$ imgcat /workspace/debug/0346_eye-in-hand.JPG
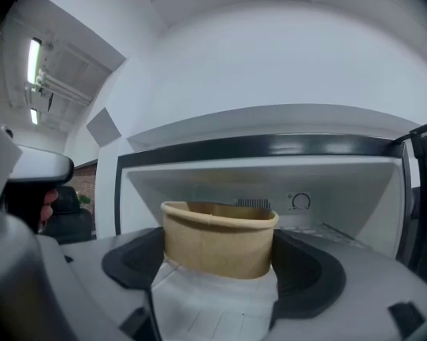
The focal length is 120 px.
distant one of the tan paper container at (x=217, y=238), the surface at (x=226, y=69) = The surface at (x=226, y=69).
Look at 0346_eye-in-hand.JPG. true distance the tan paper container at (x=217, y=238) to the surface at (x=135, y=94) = 38.5 inches.
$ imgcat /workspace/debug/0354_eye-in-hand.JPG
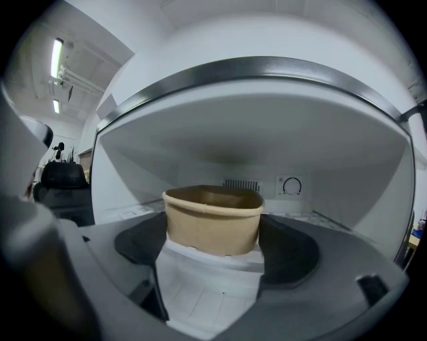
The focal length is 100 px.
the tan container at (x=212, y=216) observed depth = 2.5 inches.
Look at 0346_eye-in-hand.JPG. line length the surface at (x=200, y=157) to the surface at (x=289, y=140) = 3.3 inches.
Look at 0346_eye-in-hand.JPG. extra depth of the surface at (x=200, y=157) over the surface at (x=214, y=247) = 2.3 inches.
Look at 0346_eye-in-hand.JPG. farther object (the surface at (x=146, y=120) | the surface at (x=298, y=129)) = The surface at (x=146, y=120).
